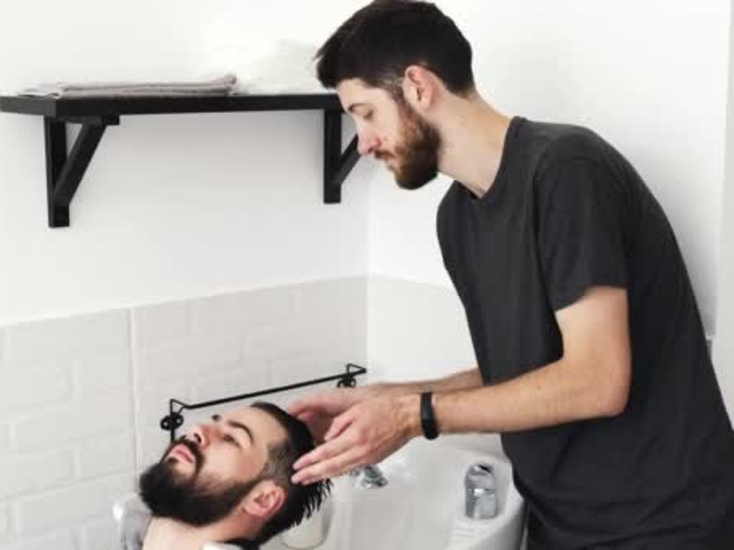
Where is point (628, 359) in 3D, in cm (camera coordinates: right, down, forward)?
(36, 12, 151)

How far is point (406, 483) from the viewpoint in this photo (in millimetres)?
2134

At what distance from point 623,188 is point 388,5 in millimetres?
462

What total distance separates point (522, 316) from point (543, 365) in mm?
84

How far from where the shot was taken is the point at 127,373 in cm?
209

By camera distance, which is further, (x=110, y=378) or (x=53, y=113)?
(x=110, y=378)

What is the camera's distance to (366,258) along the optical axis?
2487mm

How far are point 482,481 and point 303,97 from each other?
0.81m

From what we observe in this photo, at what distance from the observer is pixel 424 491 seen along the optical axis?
214 cm

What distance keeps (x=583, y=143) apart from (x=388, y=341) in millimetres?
970

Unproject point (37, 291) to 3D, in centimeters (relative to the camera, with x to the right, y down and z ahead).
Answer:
(-61, 3, 197)

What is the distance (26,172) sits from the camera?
76.3 inches

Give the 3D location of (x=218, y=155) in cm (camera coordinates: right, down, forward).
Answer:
(-30, -25, 220)

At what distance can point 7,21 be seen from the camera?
74.0 inches

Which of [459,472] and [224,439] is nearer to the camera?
[224,439]

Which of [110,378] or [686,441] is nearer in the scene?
[686,441]

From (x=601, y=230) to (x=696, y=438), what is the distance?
376mm

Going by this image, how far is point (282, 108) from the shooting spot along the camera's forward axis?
2080mm

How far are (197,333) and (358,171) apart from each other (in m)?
0.55

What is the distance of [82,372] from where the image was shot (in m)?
2.03

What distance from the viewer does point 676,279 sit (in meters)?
1.66
